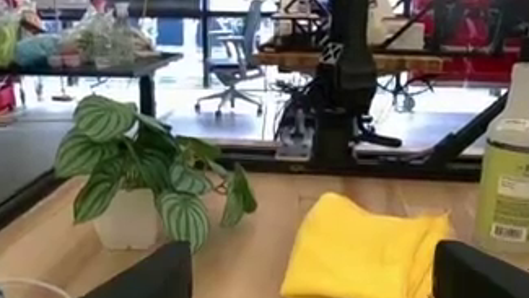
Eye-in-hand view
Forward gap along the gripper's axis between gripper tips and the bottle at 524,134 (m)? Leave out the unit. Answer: 0.344
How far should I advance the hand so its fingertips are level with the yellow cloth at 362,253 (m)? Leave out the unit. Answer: 0.315
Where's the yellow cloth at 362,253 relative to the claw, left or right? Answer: right
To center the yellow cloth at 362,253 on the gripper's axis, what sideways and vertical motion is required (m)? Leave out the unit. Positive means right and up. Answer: (0.068, -0.164)
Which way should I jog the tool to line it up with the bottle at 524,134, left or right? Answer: right
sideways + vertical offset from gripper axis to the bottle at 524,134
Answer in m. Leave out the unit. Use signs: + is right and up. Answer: (0.207, -0.065)
